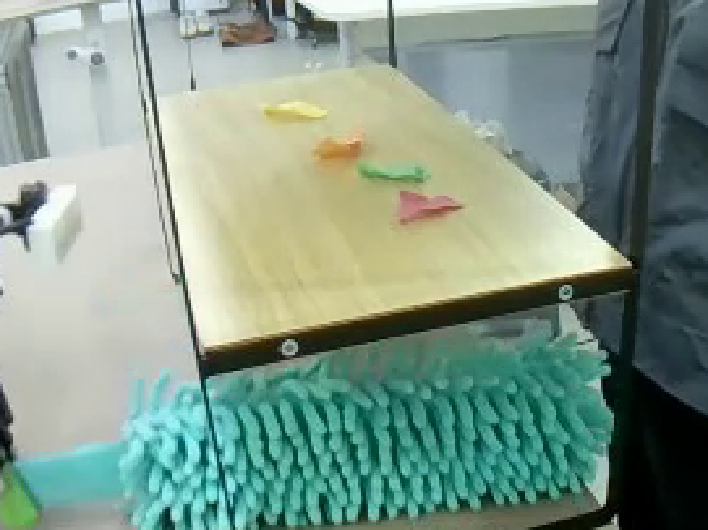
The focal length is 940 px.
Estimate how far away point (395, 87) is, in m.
0.684
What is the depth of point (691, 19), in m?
0.556
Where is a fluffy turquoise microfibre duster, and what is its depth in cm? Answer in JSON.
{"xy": [343, 437], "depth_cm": 51.6}
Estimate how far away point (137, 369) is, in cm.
66.5
